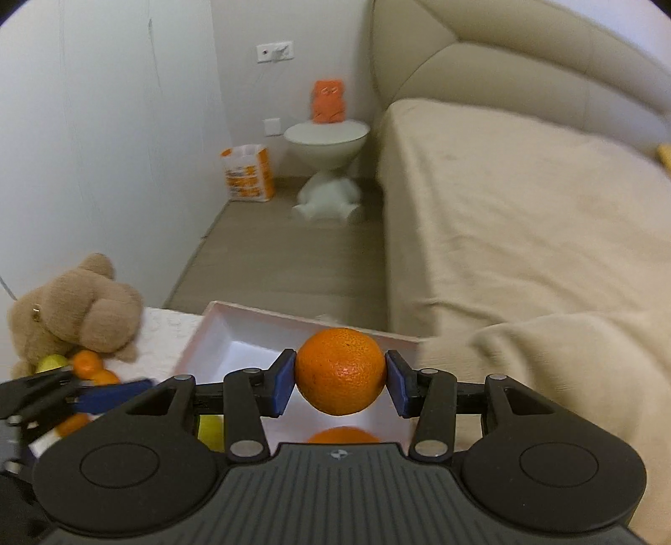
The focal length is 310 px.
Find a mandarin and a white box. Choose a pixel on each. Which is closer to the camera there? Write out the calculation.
Mandarin: at (339, 369), depth ≈ 11.8 cm
White box: at (235, 331), depth ≈ 30.5 cm
Compare the depths: 11.8 < 30.5
Closer: mandarin
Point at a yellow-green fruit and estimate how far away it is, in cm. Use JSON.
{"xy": [210, 427], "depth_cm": 21.5}
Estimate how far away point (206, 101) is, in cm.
115.4
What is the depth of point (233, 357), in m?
0.311
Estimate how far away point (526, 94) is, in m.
0.910
